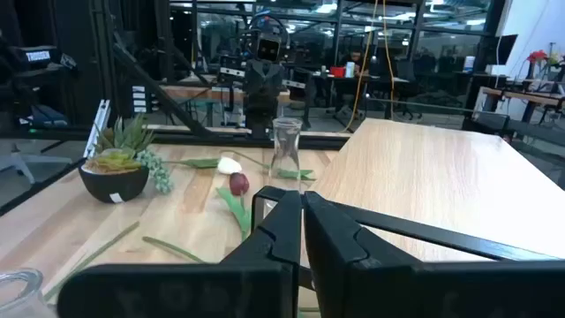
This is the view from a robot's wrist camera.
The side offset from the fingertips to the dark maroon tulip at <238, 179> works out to 8.6 cm to the left.
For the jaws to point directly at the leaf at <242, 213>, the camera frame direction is down.
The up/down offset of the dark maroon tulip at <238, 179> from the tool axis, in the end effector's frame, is 16.4 cm down.
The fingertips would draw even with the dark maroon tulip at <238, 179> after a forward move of 37.4 cm.
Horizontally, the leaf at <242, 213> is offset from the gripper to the left.
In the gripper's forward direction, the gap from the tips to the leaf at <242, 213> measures 29.0 cm.
